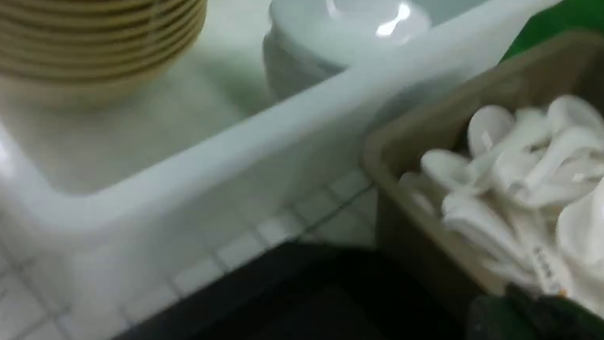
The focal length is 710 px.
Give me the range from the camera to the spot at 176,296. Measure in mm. 500
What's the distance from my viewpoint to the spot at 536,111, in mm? 589
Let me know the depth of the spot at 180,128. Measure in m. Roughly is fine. 0.60
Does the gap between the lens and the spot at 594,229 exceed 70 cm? no
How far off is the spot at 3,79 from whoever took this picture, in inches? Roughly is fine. 19
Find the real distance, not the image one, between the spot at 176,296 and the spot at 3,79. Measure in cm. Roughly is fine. 19
